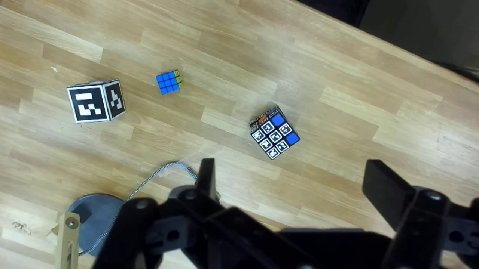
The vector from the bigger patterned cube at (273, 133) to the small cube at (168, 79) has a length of 7 inches.
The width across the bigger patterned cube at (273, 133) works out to 2 inches.
